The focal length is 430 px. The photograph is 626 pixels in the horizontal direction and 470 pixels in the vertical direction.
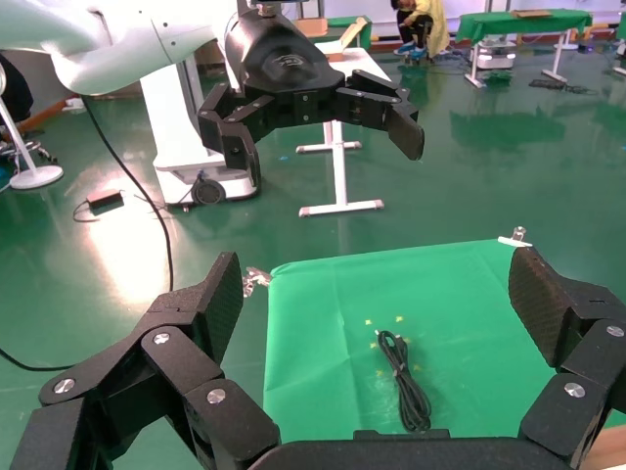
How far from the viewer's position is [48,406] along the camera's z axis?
0.277 ft

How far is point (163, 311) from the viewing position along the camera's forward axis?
0.114 m

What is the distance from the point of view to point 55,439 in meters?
0.077

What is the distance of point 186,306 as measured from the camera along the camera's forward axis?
116 mm

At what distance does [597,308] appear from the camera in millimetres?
103

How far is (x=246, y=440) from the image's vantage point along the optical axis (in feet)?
0.241

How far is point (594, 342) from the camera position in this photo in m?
0.090
